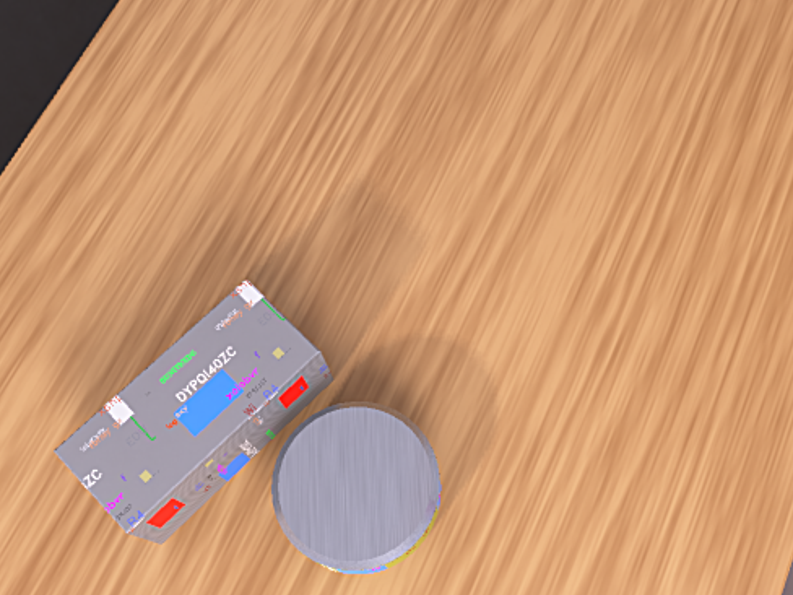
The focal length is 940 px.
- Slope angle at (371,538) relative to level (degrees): 0
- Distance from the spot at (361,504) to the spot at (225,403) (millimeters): 84
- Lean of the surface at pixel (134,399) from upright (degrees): 90
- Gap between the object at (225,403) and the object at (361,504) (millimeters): 13
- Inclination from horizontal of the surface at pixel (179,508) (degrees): 90
